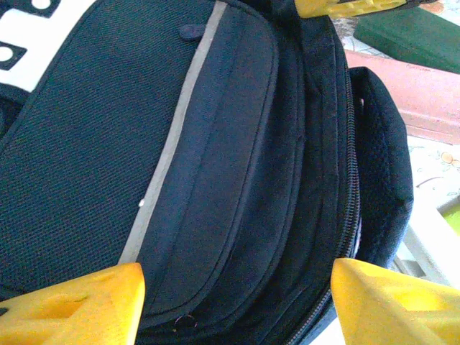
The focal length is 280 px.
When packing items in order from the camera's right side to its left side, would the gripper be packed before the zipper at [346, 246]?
no
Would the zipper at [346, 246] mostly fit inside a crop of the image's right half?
yes
